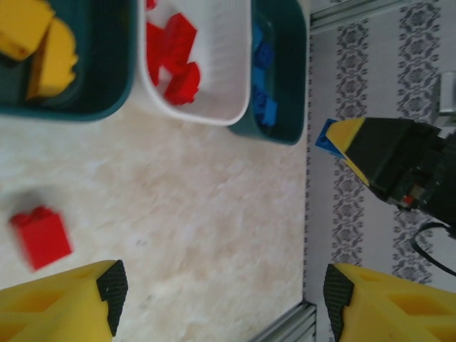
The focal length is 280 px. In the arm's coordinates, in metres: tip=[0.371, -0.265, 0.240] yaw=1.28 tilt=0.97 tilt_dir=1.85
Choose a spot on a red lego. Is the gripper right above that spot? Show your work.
Red lego: pixel (40, 229)
Spot straight below the gripper: (26, 215)
Error right in the image: about 0.006 m
Error up in the image: about -0.011 m
Image right, in the arm's axes = (cos(yaw), sin(yaw)) = (cos(1.28), sin(1.28)) = (0.287, 0.958)
Image up, in the arm's axes = (-sin(yaw), cos(yaw)) = (-0.958, 0.287)
Move = error right * image right + error up * image up = 0.006 * (0.287, 0.958) + (-0.011) * (-0.958, 0.287) = (0.012, 0.003) m
Target = tip + move = (0.371, -0.265) + (0.012, 0.003) = (0.383, -0.262) m
Length of the move = sqrt(0.012^2 + 0.003^2) = 0.012 m
Lined up (within 0.02 m)? 0.012 < 0.02, so yes
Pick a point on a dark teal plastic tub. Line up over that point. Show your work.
Dark teal plastic tub: pixel (103, 25)
Spot straight below the gripper: (26, 215)
Error right in the image: about 0.054 m
Error up in the image: about 0.171 m
Image right, in the arm's axes = (cos(yaw), sin(yaw)) = (cos(1.28), sin(1.28)) = (0.287, 0.958)
Image up, in the arm's axes = (-sin(yaw), cos(yaw)) = (-0.958, 0.287)
Move = error right * image right + error up * image up = 0.054 * (0.287, 0.958) + 0.171 * (-0.958, 0.287) = (-0.148, 0.101) m
Target = tip + move = (0.371, -0.265) + (-0.148, 0.101) = (0.223, -0.164) m
Length of the move = sqrt((-0.148)^2 + 0.101^2) = 0.179 m
Already lined up (within 0.02 m)? 0.179 >= 0.02, so no
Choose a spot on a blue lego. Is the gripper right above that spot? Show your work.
Blue lego: pixel (322, 142)
Spot straight below the gripper: (26, 215)
Error right in the image: about 0.206 m
Error up in the image: about 0.067 m
Image right, in the arm's axes = (cos(yaw), sin(yaw)) = (cos(1.28), sin(1.28)) = (0.287, 0.958)
Image up, in the arm's axes = (-sin(yaw), cos(yaw)) = (-0.958, 0.287)
Move = error right * image right + error up * image up = 0.206 * (0.287, 0.958) + 0.067 * (-0.958, 0.287) = (-0.005, 0.217) m
Target = tip + move = (0.371, -0.265) + (-0.005, 0.217) = (0.366, -0.048) m
Length of the move = sqrt((-0.005)^2 + 0.217^2) = 0.217 m
Lined up (within 0.02 m)? 0.217 >= 0.02, so no
